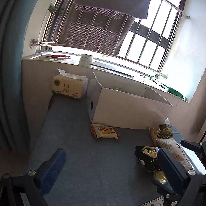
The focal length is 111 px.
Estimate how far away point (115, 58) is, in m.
0.880
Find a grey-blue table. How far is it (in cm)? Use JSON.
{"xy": [87, 172], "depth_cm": 19.6}
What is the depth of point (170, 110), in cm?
38.0
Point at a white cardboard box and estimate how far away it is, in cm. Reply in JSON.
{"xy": [125, 109], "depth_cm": 32.6}
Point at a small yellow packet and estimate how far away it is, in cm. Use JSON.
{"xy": [104, 132], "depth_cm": 29.1}
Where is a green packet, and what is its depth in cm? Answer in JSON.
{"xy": [164, 131], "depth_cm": 35.5}
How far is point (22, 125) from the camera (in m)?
0.498
